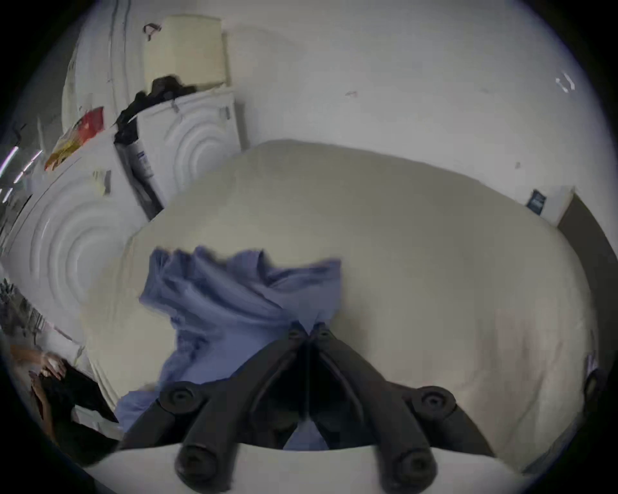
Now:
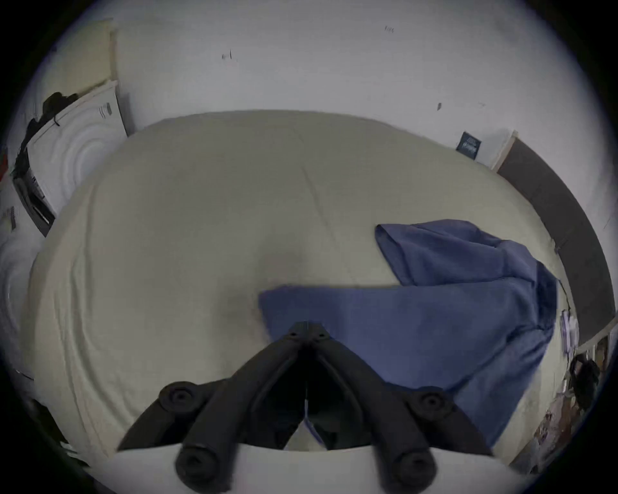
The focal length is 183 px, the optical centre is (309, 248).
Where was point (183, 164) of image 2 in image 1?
[353, 211]
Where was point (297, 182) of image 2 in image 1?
[437, 243]
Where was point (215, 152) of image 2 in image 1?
[373, 207]
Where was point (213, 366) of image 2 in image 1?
[424, 332]
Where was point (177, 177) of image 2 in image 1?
[356, 222]
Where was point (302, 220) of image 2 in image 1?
[446, 267]
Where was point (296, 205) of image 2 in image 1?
[441, 258]
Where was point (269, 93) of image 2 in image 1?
[379, 148]
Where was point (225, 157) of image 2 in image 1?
[384, 213]
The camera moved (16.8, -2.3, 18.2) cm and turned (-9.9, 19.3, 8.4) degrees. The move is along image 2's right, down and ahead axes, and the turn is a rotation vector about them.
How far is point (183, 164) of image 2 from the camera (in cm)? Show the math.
Same point in image 1: (353, 211)
Lens distortion: too large to triangulate
Estimated depth ≈ 25.9 cm
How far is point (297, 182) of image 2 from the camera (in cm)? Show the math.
Same point in image 1: (437, 243)
Lens distortion: too large to triangulate
Estimated depth ≈ 23.6 cm
